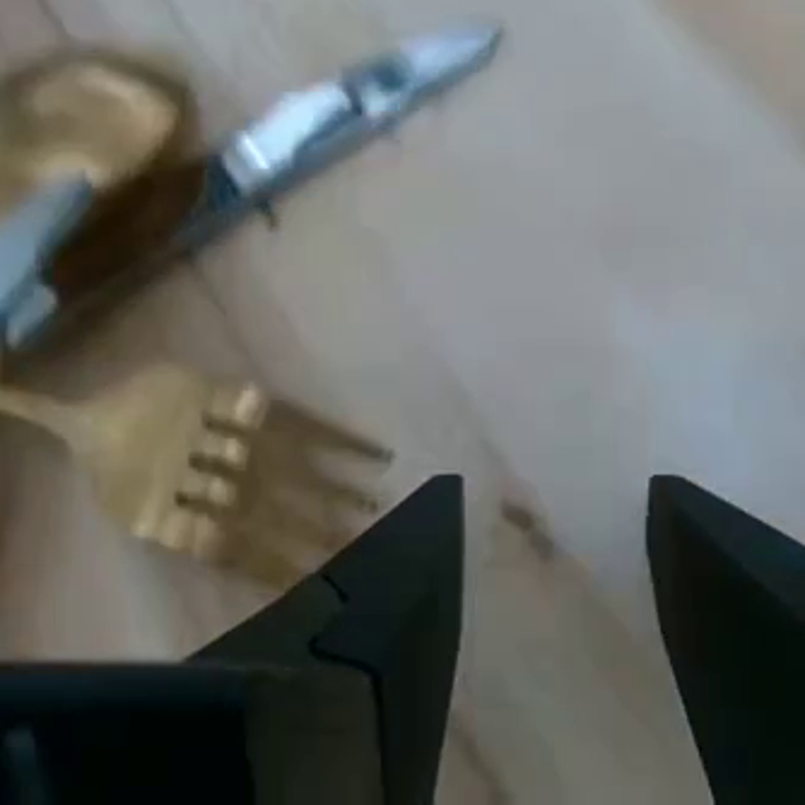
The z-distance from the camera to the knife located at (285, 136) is 14.4 centimeters.
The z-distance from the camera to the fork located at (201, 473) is 12.5 centimeters.
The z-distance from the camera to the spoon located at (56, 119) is 15.4 centimeters.
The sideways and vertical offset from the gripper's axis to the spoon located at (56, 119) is 9.7 centimeters to the left and 4.9 centimeters up.
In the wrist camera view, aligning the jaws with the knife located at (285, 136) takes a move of 4.8 centimeters to the left and 4.6 centimeters up.
